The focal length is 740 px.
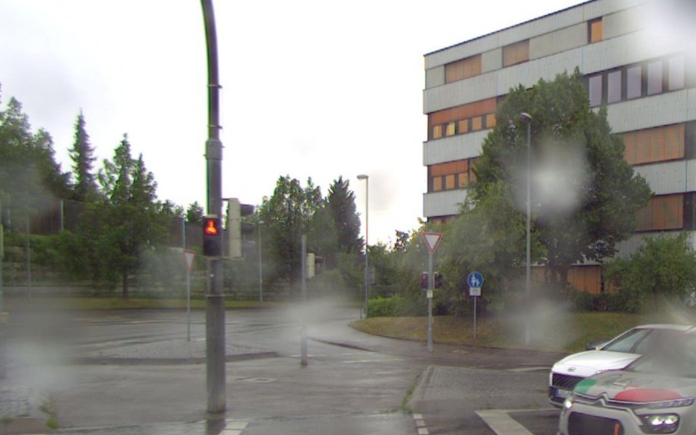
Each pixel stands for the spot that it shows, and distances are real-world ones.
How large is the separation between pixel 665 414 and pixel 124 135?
55.8m

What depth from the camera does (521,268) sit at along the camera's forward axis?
30.0 meters

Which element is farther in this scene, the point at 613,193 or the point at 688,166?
the point at 688,166

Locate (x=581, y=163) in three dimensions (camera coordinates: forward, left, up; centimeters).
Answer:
(2914, -933, 210)

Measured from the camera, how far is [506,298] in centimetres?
2937

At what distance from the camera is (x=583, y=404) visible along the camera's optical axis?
6355 millimetres

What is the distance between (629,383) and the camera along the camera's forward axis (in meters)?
6.16

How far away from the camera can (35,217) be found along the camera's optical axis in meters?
56.7

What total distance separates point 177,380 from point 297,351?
5920 millimetres

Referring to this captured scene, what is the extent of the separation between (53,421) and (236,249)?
3387mm

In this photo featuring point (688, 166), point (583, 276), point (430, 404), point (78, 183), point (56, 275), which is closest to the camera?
point (430, 404)

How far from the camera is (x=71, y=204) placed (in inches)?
2372

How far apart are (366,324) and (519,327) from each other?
8012 millimetres

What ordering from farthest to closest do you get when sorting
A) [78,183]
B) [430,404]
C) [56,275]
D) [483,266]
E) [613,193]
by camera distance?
[78,183], [56,275], [613,193], [483,266], [430,404]

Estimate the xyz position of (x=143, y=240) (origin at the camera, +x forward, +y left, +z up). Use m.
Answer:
(56.98, 14.48, -1.83)

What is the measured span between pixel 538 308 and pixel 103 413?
21.1 m

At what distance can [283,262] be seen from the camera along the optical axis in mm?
79039

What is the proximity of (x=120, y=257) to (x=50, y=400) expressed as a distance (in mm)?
46148

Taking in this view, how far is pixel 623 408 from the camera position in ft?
19.7

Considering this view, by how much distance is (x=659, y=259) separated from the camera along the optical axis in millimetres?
27862

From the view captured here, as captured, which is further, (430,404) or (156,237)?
(156,237)

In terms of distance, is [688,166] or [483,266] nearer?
[483,266]

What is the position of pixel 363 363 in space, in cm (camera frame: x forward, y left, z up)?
(1815, -39, -346)
